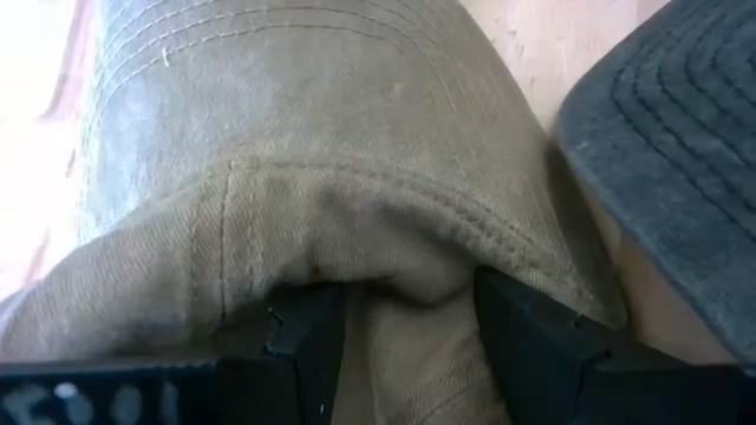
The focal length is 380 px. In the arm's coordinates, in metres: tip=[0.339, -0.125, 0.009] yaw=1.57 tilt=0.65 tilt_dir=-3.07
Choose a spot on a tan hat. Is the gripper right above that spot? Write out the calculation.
Tan hat: pixel (319, 142)
Spot straight below the gripper: (416, 282)
Offset right in the picture ≈ -0.023 m
Offset up in the picture ≈ 0.029 m
Picture right, in the arm's axes = (cos(yaw), sin(yaw)) = (cos(1.57), sin(1.57)) = (0.001, 1.000)
Picture up, in the arm's axes = (-sin(yaw), cos(yaw)) = (-1.000, 0.001)
Move = offset right × picture right + offset up × picture up = -0.023 × (0.001, 1.000) + 0.029 × (-1.000, 0.001) = (-0.029, -0.023) m
New position = tip + move = (0.339, -0.125) + (-0.029, -0.023) = (0.310, -0.148) m
Distance to move = √((-0.029)² + (-0.023)²) = 0.037 m
Lined up (within 0.02 m)? 0.037 ≥ 0.02, so no
